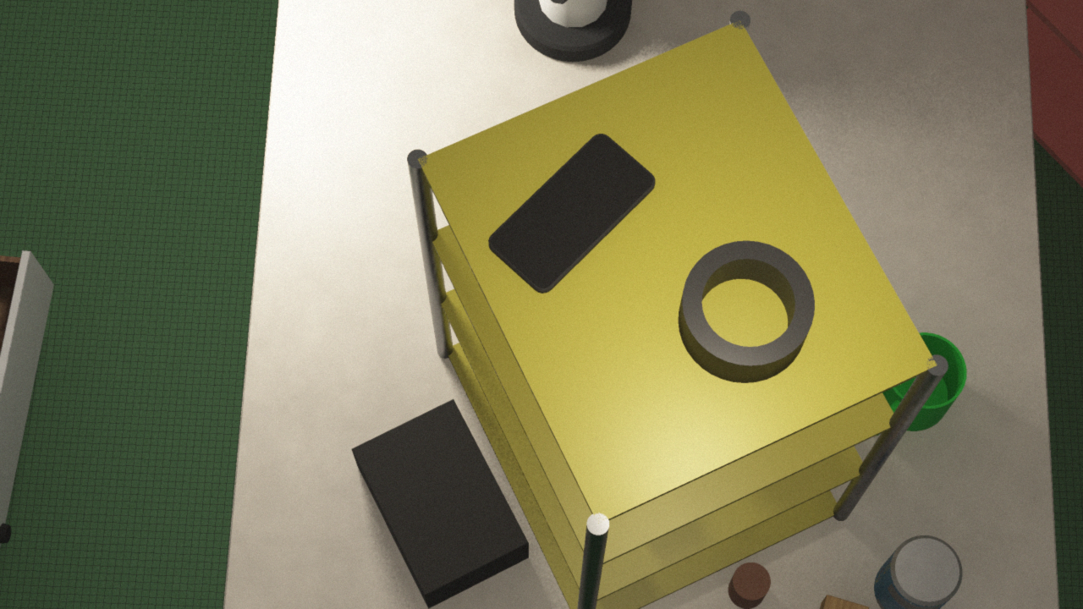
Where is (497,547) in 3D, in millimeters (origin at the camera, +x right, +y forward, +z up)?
(-46, 2003, -255)

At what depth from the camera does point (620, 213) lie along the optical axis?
63.96 inches

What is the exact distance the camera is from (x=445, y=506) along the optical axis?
6.620 feet

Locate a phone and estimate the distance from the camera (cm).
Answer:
[571, 213], 162.5 cm

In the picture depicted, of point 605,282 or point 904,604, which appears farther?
point 904,604

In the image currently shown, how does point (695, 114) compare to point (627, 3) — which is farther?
point (627, 3)

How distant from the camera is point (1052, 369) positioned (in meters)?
2.906

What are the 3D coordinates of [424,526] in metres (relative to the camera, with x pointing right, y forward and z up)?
(-0.123, 2.010, -0.234)

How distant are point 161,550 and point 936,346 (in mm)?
1264

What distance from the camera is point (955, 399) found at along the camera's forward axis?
80.95 inches

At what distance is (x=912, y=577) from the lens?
77.15 inches

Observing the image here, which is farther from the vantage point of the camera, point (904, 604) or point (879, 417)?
point (904, 604)

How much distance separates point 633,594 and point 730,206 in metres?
0.581

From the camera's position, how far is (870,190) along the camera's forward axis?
7.288 feet

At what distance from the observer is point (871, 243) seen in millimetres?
2200

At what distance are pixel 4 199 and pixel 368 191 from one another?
1006mm

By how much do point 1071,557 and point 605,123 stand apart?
1.456 meters

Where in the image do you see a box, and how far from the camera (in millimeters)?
(441,503), 2019 millimeters

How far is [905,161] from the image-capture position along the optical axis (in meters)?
2.234
